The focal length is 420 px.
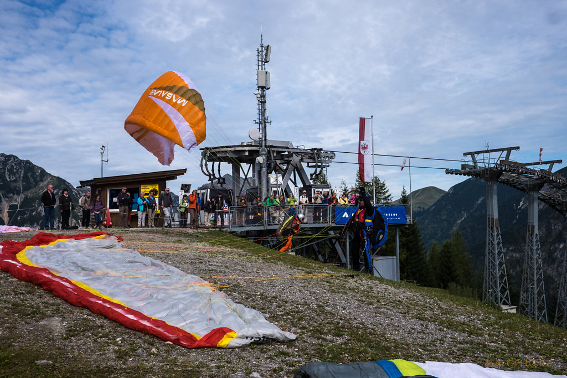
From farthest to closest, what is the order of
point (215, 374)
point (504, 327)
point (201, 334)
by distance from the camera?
point (504, 327) > point (201, 334) > point (215, 374)

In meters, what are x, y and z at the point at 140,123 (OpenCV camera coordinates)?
(-4.75, -2.18, 14.02)

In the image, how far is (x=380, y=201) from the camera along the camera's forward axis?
195ft

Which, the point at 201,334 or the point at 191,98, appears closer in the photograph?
the point at 201,334

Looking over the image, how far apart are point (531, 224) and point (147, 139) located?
37.6 m

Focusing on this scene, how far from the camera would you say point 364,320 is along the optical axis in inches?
371

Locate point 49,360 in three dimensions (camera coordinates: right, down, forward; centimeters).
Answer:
(-323, 236, 582)

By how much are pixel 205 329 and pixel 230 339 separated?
560 millimetres

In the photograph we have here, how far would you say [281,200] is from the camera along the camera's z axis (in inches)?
961

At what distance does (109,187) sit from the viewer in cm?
2627

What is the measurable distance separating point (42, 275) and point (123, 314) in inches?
101

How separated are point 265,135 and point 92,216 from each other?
12311 millimetres

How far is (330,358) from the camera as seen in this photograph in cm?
692

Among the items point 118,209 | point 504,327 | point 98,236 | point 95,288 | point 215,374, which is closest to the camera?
point 215,374

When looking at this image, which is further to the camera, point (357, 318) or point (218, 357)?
point (357, 318)

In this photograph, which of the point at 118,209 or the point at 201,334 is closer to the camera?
the point at 201,334

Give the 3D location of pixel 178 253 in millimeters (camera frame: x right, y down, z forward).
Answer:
(-3447, 2128, 13828)

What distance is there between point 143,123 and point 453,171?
28.0 meters

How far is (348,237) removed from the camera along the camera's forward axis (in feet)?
80.6

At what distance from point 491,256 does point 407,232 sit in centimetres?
1715

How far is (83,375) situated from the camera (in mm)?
5445

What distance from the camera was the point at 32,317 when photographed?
286 inches

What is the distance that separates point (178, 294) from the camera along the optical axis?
28.3ft
